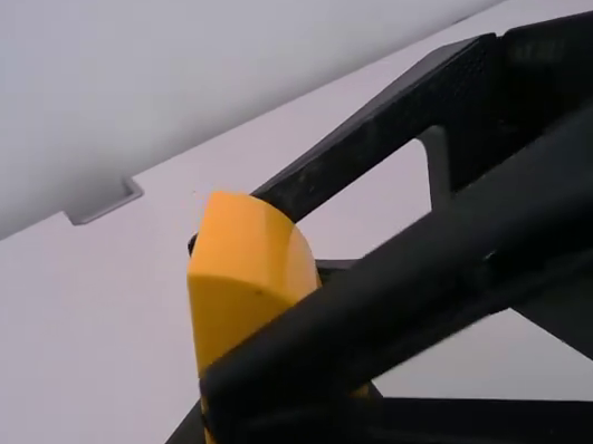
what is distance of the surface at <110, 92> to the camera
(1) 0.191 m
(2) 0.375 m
2

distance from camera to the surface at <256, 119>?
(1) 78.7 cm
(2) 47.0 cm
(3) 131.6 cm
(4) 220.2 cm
2

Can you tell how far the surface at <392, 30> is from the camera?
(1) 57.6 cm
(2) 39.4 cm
1

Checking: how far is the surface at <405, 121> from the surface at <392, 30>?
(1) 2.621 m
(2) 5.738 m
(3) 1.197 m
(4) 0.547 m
4

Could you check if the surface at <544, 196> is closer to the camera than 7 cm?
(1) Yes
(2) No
1

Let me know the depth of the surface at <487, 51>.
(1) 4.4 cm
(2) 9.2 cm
2

